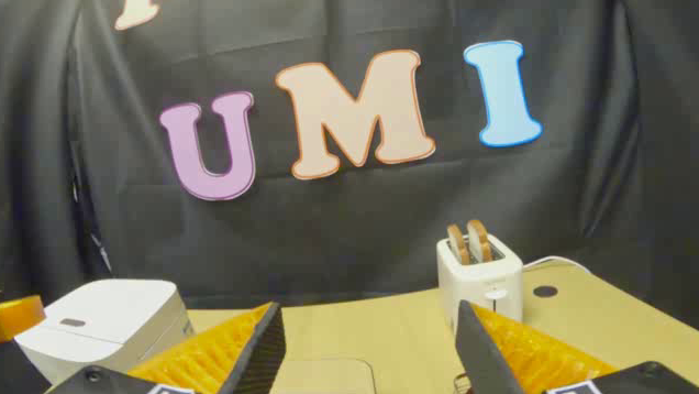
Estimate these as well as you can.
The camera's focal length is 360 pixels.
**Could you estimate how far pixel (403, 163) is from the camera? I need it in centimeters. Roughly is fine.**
Roughly 75 cm from the viewpoint.

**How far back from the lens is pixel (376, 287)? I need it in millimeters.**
Maybe 788 mm.

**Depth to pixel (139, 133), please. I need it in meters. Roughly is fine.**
Maybe 0.70 m.

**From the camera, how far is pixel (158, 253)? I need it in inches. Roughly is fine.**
Roughly 29 in from the viewpoint.

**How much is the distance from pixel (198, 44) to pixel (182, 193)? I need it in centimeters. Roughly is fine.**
38 cm or so.

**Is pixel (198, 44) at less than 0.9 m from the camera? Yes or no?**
yes

